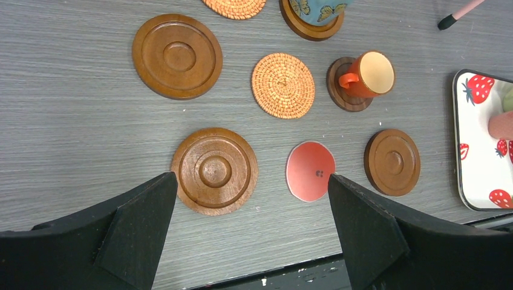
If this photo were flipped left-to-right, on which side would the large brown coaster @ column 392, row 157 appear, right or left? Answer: left
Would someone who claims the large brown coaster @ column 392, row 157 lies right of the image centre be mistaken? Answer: no
